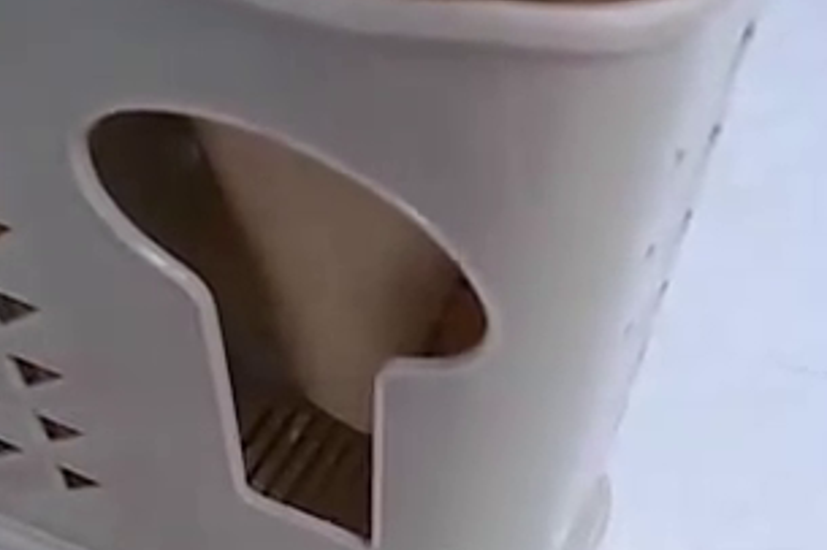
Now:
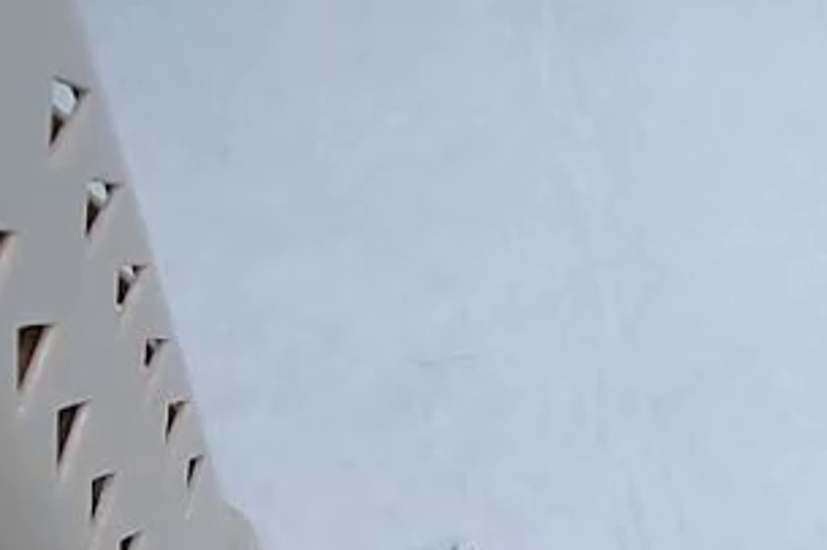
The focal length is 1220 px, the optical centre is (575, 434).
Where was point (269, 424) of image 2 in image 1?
[637, 383]
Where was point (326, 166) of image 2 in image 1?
[733, 146]
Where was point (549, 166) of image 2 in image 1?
out of view
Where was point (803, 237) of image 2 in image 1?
out of view
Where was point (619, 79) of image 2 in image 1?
out of view
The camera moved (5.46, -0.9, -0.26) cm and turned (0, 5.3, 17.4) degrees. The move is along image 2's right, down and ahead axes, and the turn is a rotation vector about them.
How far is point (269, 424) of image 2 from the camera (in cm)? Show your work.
In image 1: (637, 383)
Lens distortion: small
With the camera's turn undone = (637, 383) rotated by (0, -5.3, -17.4) degrees = (508, 384)
Disparity in x = 508 - 269 = 239 px
Pixels from centre = 508 - 575 = -67 px
Depth = (focal length * move right - pixels from centre * move ahead) / disparity = (1220 * 5.46 - (-67) * (-0.26)) / 239 = (6661.2 - 17.42) / 239 = 6643.78 / 239 = 27.8 cm
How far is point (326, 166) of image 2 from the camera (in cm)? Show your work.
In image 1: (733, 146)
Lens distortion: small
With the camera's turn undone = (733, 146) rotated by (0, -5.3, -17.4) degrees = (528, 130)
Disparity in x = 528 - 326 = 202 px
Pixels from centre = 528 - 575 = -47 px
Depth = (focal length * move right - pixels from centre * move ahead) / disparity = (1220 * 5.46 - (-47) * (-0.26)) / 202 = (6661.2 - 12.22) / 202 = 6648.98 / 202 = 32.9 cm
